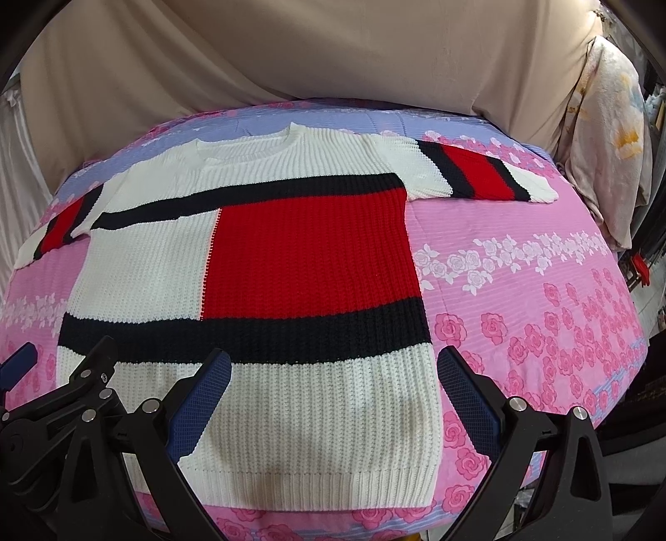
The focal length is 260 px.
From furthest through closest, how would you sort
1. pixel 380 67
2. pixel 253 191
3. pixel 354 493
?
pixel 380 67
pixel 253 191
pixel 354 493

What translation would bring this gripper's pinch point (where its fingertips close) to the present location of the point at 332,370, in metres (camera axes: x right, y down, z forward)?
(-0.002, 0.041, 0.084)

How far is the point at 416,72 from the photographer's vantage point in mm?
428

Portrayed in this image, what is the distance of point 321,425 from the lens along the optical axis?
0.185 meters

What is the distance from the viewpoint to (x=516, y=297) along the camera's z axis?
0.870ft

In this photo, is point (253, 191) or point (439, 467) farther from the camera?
point (253, 191)

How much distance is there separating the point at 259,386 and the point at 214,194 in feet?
0.880

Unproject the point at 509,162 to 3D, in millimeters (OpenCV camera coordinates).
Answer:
(407, -272, 449)

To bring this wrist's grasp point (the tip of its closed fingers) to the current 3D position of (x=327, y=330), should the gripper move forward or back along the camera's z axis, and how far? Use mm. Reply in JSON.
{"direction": "forward", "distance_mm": 102}

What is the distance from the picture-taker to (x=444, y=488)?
0.518ft

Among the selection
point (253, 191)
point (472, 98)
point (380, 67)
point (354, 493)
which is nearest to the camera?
point (354, 493)

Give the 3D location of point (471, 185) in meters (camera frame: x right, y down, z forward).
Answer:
(0.226, -0.155, 0.360)

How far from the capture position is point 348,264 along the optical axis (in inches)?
10.66

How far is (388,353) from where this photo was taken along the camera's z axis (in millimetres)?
221

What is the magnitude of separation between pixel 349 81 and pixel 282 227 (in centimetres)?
45.2

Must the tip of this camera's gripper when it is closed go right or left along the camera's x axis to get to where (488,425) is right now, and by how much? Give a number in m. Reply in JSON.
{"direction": "right", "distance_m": 0.051}

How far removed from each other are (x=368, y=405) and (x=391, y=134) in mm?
482

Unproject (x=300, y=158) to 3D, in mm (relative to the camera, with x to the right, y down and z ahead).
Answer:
(-51, -193, 376)

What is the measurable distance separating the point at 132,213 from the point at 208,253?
187 mm

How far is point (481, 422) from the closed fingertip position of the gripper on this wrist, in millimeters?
79

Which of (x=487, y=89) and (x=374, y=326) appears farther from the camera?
(x=487, y=89)

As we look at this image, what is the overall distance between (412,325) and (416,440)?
0.107 m

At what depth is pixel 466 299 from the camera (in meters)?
0.262

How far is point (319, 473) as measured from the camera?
0.163 meters

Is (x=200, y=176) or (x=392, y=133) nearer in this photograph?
(x=200, y=176)

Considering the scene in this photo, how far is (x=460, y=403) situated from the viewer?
0.090m

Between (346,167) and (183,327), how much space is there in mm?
308
